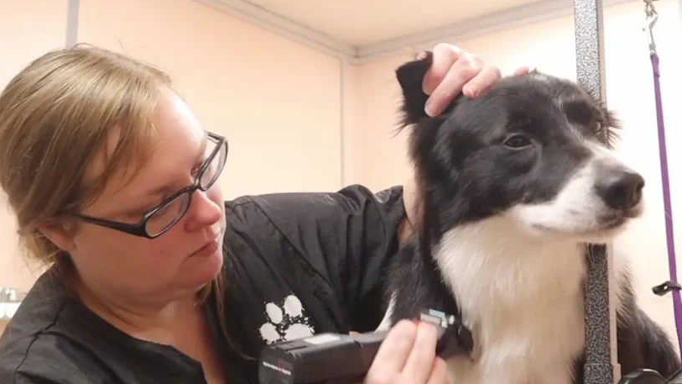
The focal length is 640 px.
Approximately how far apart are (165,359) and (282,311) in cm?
24

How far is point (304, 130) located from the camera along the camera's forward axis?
123 inches

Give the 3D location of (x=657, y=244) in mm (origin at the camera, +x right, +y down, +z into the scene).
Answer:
(744, 122, 1478)

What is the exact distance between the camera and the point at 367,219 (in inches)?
48.9

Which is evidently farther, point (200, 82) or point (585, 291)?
point (200, 82)

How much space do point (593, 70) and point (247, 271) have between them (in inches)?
26.0

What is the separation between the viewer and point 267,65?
2.97m

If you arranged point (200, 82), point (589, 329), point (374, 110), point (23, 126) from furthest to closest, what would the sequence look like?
point (374, 110), point (200, 82), point (23, 126), point (589, 329)

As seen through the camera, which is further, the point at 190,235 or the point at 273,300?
the point at 273,300

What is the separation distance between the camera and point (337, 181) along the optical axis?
327cm

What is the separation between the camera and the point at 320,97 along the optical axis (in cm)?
319

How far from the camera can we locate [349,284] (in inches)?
47.4

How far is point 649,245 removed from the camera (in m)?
1.39

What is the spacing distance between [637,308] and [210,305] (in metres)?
0.69

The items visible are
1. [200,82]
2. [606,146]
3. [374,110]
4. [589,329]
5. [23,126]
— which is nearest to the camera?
[589,329]

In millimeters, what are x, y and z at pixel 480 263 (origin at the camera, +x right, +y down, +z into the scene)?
(231, 118, 1045)

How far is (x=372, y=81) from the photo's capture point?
327 centimetres

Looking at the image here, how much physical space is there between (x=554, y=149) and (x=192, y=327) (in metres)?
0.64

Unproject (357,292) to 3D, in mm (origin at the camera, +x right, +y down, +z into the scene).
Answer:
(32, 192, 1207)

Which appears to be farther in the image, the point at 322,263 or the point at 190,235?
the point at 322,263

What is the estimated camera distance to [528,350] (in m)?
0.96

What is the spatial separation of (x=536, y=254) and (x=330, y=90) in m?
2.34

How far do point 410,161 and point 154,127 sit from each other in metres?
0.51
